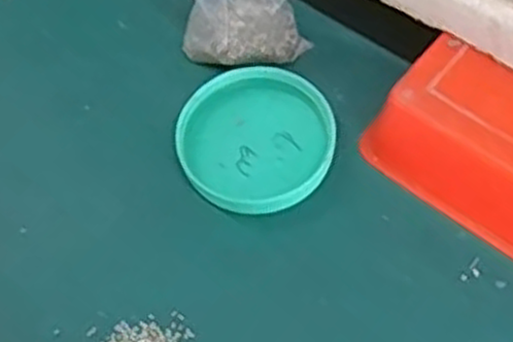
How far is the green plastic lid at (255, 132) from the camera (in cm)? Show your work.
Edges: (174, 140), (336, 140)
True size ≈ 7.1 cm
Size in pixels = 336 − 174 = 162 px
Focal length ≈ 800 px
Distance = focal length × true size / size in pixels = 800 × 7.1 / 162 = 35.1 cm
